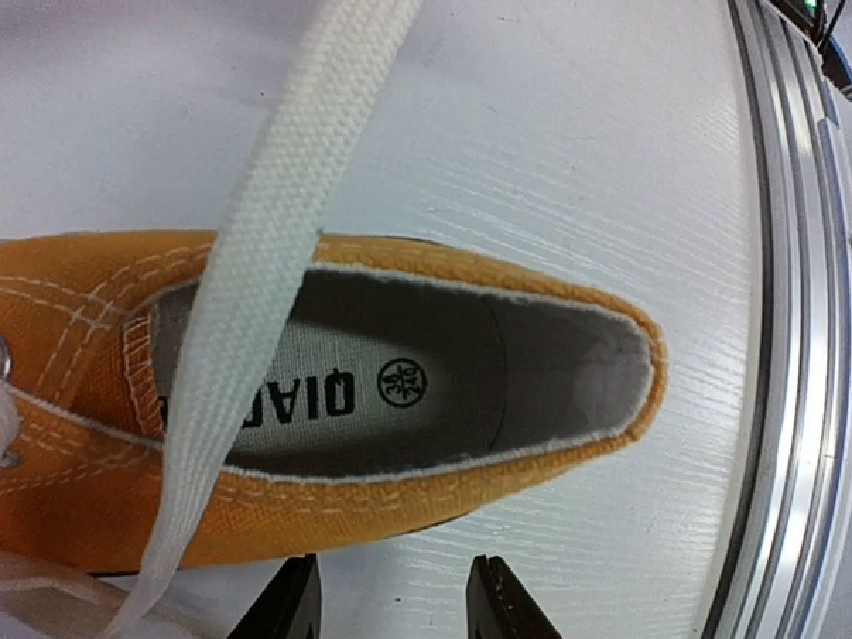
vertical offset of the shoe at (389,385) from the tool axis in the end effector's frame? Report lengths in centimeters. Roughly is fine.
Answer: 3 cm up
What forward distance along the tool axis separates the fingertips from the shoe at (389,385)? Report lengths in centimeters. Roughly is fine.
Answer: 3 cm
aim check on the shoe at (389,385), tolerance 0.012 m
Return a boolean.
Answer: False
